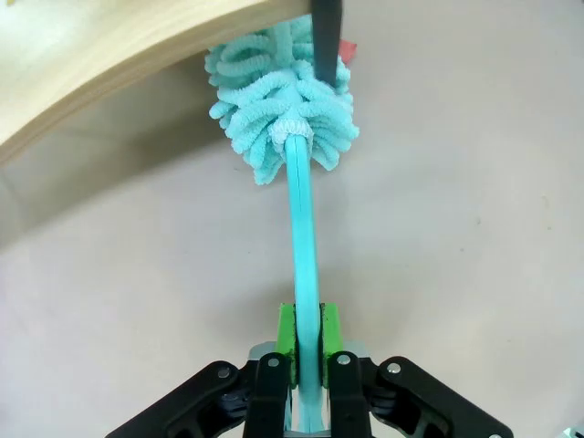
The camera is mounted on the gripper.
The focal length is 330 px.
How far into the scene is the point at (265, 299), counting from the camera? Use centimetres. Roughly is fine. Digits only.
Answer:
25
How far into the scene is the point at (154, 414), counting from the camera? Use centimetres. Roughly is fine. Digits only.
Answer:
8
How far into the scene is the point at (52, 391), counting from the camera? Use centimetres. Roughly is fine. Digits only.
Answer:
27
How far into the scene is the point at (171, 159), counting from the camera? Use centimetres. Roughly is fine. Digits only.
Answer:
25
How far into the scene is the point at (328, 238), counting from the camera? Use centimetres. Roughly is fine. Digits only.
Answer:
25
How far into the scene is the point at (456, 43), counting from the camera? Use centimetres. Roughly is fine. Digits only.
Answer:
23
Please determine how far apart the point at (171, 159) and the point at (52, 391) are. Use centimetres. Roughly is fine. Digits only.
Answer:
30
